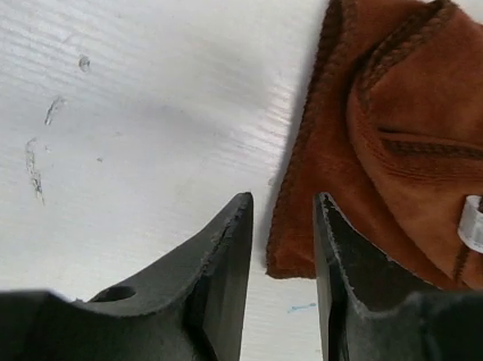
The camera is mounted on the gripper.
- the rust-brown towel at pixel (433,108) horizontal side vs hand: right
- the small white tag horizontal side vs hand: right
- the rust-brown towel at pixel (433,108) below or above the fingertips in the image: above
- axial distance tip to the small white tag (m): 0.017
